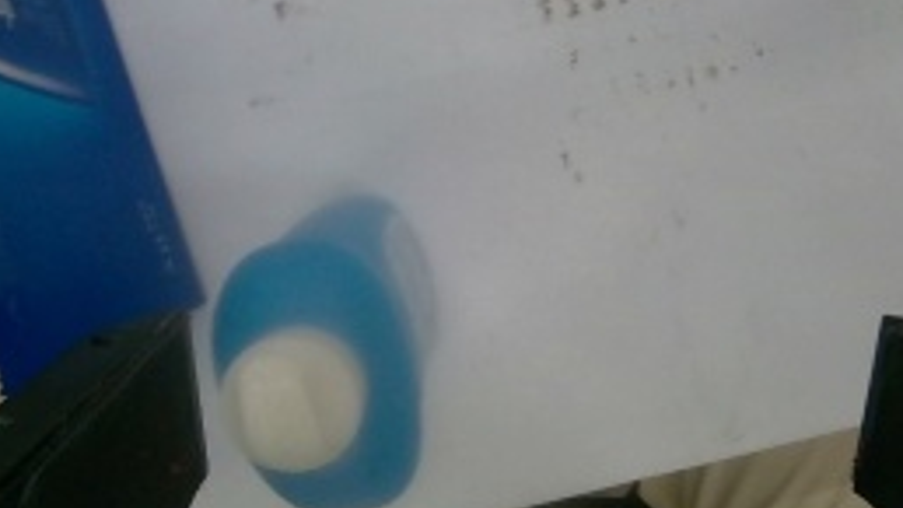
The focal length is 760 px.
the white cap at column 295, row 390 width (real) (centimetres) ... 3.1
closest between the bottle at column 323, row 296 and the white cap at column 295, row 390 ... white cap
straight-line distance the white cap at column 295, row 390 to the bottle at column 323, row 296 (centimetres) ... 3.3
